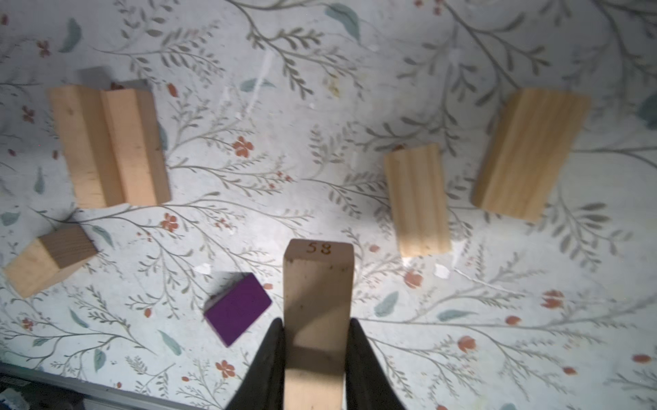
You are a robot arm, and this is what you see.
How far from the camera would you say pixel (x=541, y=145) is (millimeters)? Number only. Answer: 114
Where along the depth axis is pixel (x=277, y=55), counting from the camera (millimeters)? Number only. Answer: 143
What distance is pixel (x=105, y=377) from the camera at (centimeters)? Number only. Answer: 25
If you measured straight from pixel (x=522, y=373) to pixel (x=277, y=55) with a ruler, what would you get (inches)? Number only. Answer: 10
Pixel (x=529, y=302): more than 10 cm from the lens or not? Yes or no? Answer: Yes
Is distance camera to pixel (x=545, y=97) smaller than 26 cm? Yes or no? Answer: Yes
